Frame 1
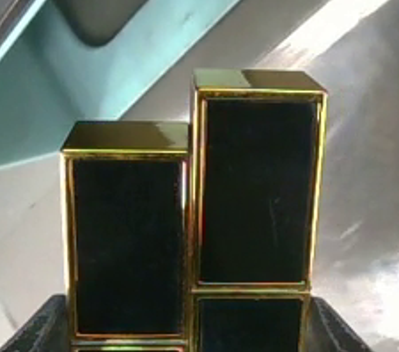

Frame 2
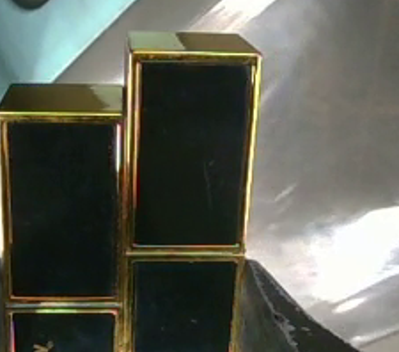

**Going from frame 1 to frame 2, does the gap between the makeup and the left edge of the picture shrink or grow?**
shrink

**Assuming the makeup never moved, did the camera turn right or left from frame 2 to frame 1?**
left

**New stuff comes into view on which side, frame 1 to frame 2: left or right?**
right

